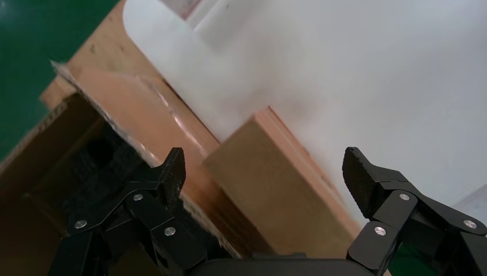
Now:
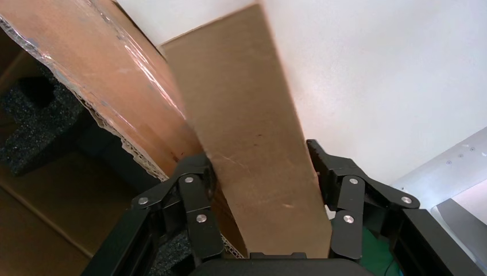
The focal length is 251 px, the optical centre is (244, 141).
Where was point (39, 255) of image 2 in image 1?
out of view
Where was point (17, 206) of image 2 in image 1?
hidden
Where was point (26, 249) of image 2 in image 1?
out of view
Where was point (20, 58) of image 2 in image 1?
[91, 129]
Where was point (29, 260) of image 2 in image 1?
out of view
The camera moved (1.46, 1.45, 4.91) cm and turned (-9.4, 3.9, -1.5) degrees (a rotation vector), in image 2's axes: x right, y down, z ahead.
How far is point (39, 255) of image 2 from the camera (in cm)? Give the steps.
Same point in image 1: out of view, so can't triangulate
Estimated depth ≈ 33.6 cm
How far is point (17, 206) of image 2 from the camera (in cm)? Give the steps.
Same point in image 1: hidden, so can't triangulate
Estimated depth ≈ 34.9 cm
